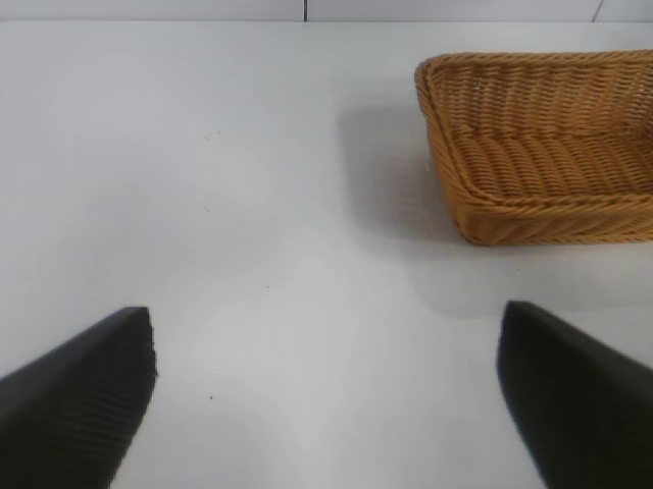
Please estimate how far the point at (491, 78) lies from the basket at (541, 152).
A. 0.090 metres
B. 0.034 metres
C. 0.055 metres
A
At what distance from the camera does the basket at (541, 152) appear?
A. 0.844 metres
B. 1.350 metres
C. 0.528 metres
C
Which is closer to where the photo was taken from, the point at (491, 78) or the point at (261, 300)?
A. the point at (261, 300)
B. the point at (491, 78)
A
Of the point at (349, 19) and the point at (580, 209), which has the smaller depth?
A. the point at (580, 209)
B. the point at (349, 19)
A
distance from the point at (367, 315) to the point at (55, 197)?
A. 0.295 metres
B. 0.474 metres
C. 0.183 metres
A
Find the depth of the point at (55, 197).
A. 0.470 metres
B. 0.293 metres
A
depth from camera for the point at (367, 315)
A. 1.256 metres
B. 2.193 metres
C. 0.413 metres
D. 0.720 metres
C
